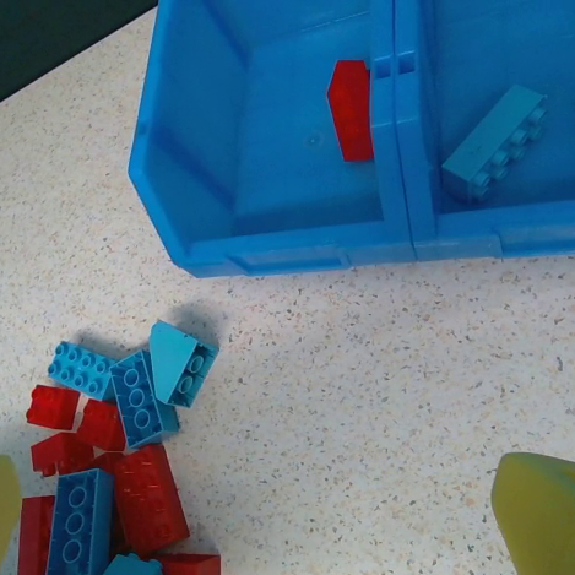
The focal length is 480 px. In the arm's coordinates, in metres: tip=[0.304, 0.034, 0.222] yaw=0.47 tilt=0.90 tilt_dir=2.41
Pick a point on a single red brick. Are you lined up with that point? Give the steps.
Single red brick: pixel (350, 110)
Spot straight below the gripper: (407, 477)
Offset right in the image: about -0.005 m
Offset up in the image: about 0.235 m
Image right, in the arm's axes = (cos(yaw), sin(yaw)) = (cos(0.47), sin(0.47)) = (0.892, 0.453)
Image up, in the arm's axes = (-sin(yaw), cos(yaw)) = (-0.453, 0.892)
Move = offset right * image right + offset up * image up = -0.005 * (0.892, 0.453) + 0.235 * (-0.453, 0.892) = (-0.111, 0.207) m
Target = tip + move = (0.304, 0.034) + (-0.111, 0.207) = (0.193, 0.241) m
Distance to move = sqrt((-0.111)^2 + 0.207^2) = 0.235 m
Lined up (within 0.02 m)? 0.235 >= 0.02, so no
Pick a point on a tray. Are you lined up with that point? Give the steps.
Tray: pixel (270, 251)
Spot straight below the gripper: (407, 477)
Offset right in the image: about -0.057 m
Offset up in the image: about 0.130 m
Image right, in the arm's axes = (cos(yaw), sin(yaw)) = (cos(0.47), sin(0.47)) = (0.892, 0.453)
Image up, in the arm's axes = (-sin(yaw), cos(yaw)) = (-0.453, 0.892)
Move = offset right * image right + offset up * image up = -0.057 * (0.892, 0.453) + 0.130 * (-0.453, 0.892) = (-0.110, 0.090) m
Target = tip + move = (0.304, 0.034) + (-0.110, 0.090) = (0.194, 0.124) m
Distance to move = sqrt((-0.110)^2 + 0.090^2) = 0.142 m
Lined up (within 0.02 m)? 0.142 >= 0.02, so no
